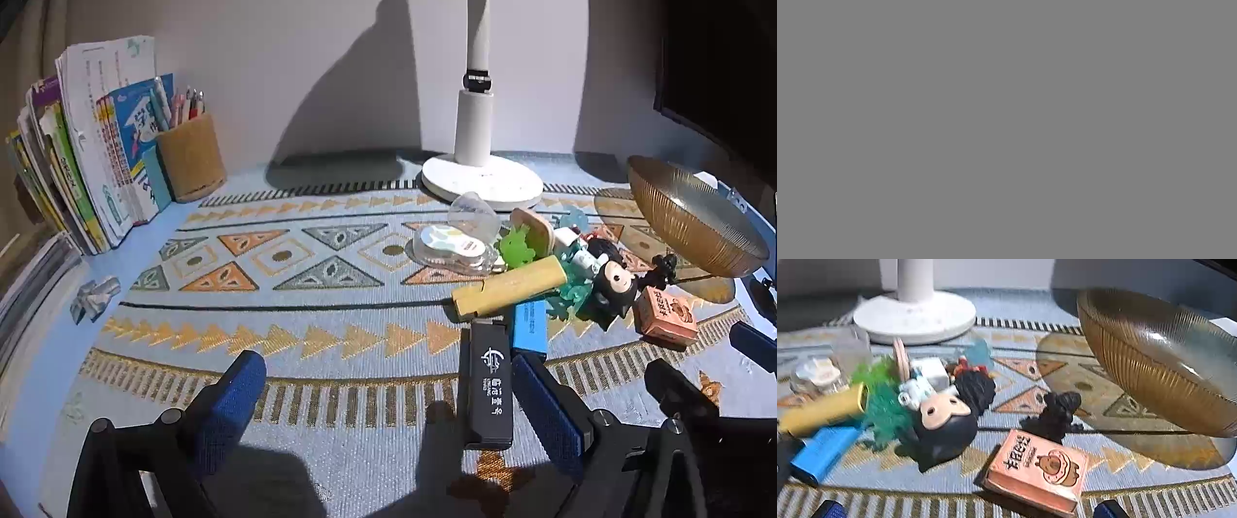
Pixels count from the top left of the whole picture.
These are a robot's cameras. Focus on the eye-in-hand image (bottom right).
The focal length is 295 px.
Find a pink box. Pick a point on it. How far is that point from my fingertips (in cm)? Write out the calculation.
Where the fingertips would meet: at (968, 499), depth ≈ 12.9 cm
Pink box: at (1033, 471), depth ≈ 16.9 cm
Forward = object depth - fingertip depth = 16.9 - 12.9 = 4.0 cm
Right of the fingertips ≈ 3.9 cm
Down from the fingertips ≈ -0.5 cm
Straight-line distance = √(forward² + right² + down²) = √(4.0² + 3.9² + (-0.5)²) = 5.6 cm
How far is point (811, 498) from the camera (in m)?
0.164
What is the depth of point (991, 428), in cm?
22.2
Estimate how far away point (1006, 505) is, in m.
0.172
